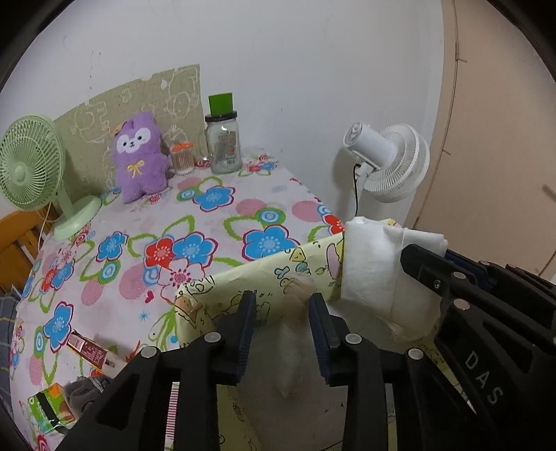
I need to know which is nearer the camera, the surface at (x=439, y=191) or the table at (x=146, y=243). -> The table at (x=146, y=243)
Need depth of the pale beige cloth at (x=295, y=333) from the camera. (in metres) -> 0.185 m
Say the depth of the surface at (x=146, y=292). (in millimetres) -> 232 mm
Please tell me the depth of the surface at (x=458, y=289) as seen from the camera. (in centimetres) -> 6.7 cm
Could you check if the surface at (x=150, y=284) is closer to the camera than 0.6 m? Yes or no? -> Yes
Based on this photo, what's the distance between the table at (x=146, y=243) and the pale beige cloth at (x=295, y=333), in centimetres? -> 27.0 cm
